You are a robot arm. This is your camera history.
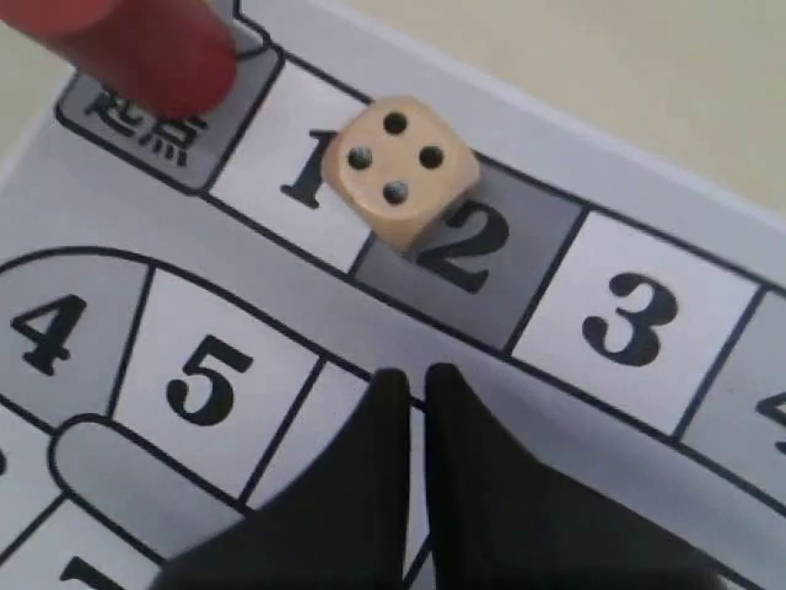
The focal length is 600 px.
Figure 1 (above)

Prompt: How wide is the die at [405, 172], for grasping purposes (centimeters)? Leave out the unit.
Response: 2.9

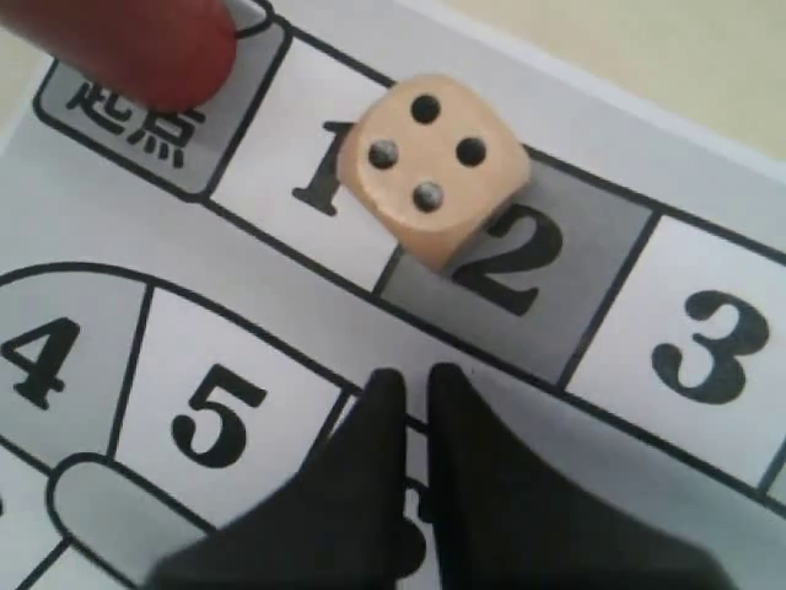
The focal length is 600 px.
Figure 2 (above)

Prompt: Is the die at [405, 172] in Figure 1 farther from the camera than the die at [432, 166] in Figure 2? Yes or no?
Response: yes

